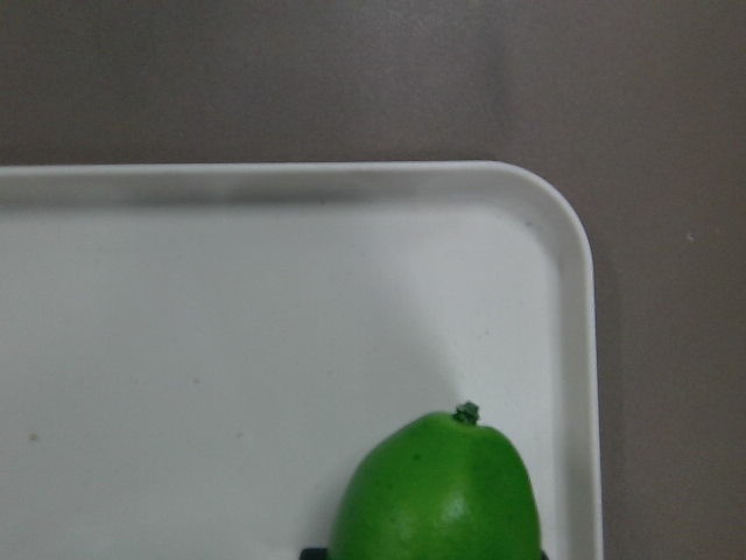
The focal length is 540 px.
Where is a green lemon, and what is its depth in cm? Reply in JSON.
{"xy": [441, 492], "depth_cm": 13.2}
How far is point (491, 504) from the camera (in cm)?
13.5
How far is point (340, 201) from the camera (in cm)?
17.2
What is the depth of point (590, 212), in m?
0.185
